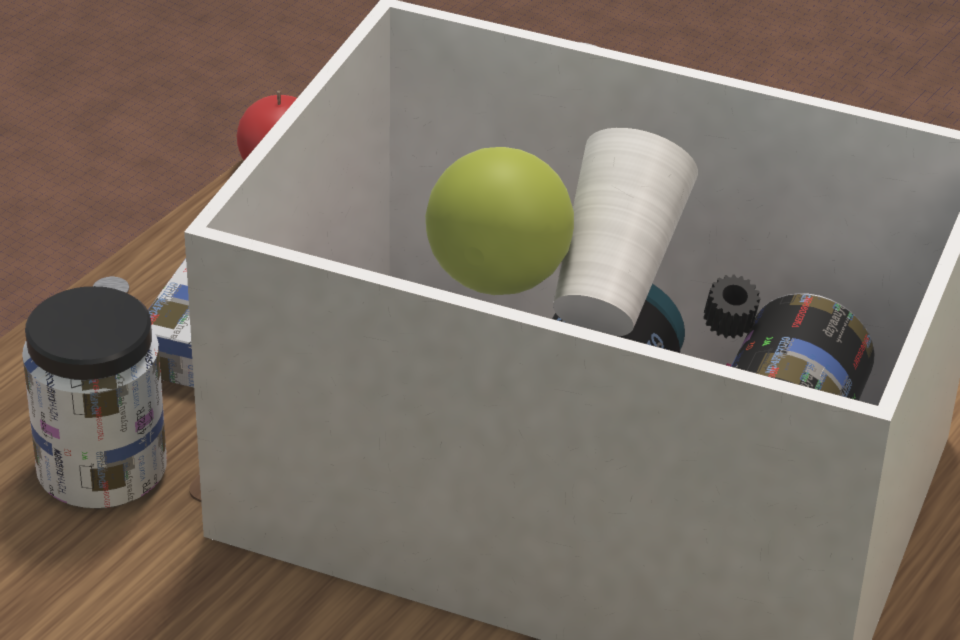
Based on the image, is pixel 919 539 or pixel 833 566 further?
pixel 919 539

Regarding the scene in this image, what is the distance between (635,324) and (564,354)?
0.152 m

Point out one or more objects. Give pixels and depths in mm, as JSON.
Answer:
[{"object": "cup", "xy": [621, 227], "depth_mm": 1325}]

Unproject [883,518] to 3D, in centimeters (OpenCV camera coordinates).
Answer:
(20.8, 10.2, 125.1)

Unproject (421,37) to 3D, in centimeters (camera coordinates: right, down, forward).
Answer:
(-3.5, -17.0, 145.8)

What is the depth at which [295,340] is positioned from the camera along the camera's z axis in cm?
128.7

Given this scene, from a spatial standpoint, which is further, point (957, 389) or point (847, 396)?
point (957, 389)

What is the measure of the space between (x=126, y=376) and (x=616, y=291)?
0.932 ft

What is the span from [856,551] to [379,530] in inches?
10.86

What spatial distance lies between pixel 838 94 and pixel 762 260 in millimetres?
2014

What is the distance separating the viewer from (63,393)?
136.7 cm

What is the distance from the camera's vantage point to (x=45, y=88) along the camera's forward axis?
3.385 metres

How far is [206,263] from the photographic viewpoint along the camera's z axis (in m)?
1.279

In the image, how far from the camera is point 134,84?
3.399 m

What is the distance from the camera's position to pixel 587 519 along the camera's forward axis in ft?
4.208

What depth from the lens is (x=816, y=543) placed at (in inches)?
48.47

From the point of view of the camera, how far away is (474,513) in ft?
4.306
